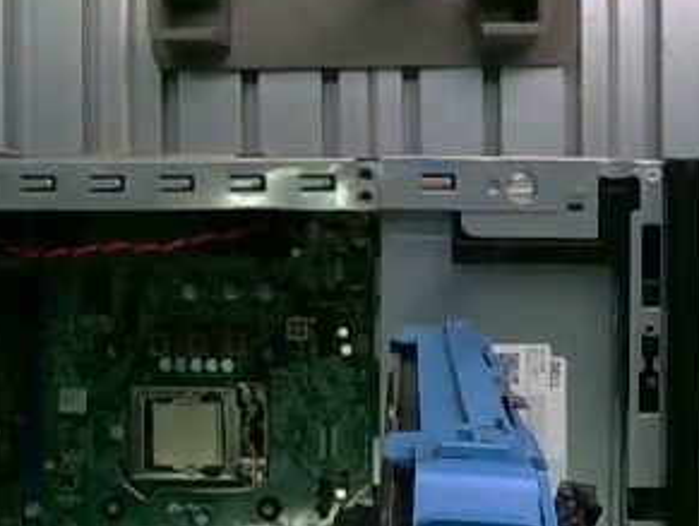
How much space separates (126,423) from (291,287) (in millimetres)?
103

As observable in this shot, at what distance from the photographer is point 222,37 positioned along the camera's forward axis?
0.440 meters

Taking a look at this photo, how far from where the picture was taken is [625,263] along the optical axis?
11.88 inches

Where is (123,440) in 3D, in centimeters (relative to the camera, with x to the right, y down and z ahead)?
(-10.7, 8.4, 46.9)

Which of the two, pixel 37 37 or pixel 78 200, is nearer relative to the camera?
pixel 78 200

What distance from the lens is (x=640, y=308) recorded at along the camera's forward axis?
300 millimetres

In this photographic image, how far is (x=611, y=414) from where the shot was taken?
312 mm

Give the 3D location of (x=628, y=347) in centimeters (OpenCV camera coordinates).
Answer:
(8.9, 2.7, 30.3)

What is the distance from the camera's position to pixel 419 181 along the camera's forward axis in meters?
0.297

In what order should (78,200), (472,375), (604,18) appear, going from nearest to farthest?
(472,375)
(78,200)
(604,18)

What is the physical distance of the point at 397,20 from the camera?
453mm

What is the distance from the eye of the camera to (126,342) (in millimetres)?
465

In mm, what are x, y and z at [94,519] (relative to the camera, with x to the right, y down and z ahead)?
(-121, 122, 474)

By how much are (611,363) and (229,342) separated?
0.203 meters

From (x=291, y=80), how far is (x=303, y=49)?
17 mm

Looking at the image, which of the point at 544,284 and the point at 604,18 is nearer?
the point at 544,284

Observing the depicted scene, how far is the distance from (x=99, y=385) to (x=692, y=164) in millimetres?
301

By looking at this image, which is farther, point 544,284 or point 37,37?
point 37,37

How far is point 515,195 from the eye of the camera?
29.7 cm

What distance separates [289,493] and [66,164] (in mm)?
225

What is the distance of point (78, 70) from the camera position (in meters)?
0.470

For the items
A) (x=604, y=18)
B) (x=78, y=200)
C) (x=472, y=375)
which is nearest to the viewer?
(x=472, y=375)

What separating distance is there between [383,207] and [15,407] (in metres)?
0.232
